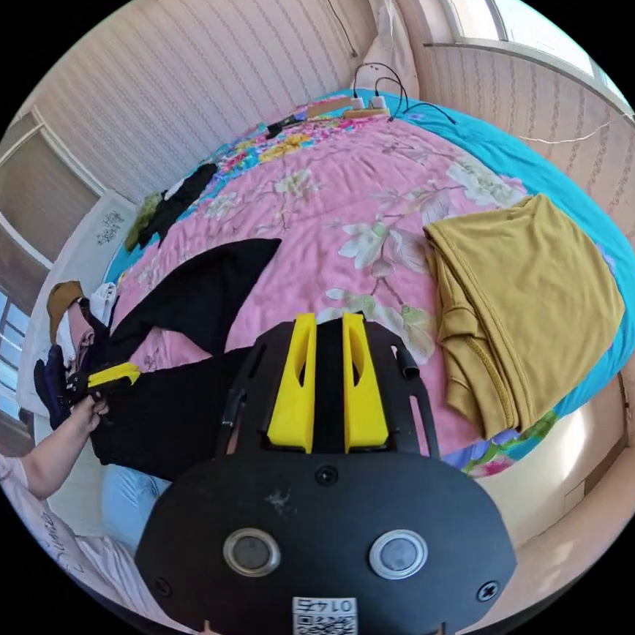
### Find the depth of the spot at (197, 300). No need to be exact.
Around 14 in.

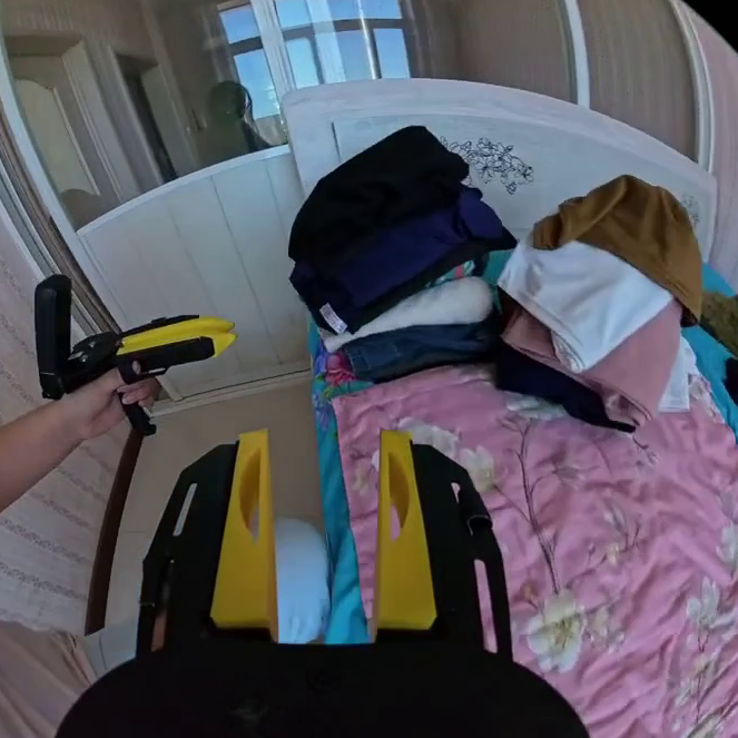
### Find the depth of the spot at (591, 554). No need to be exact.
Around 12 in.

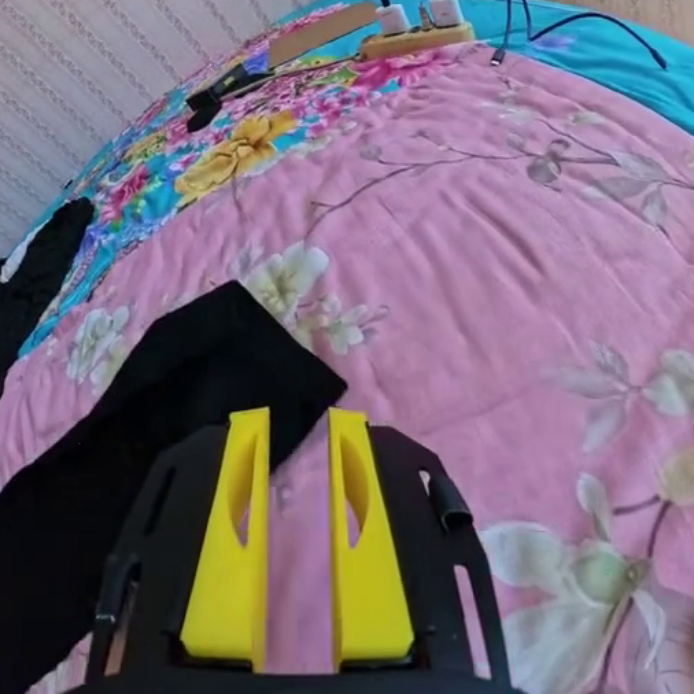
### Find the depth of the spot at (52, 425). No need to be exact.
Around 15 in.

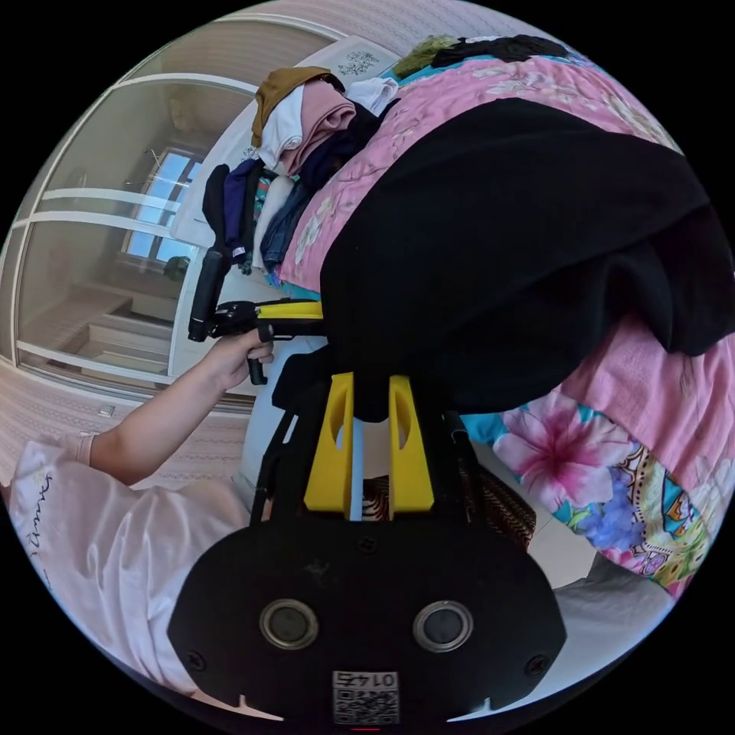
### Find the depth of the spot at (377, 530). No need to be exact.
Around 2 in.

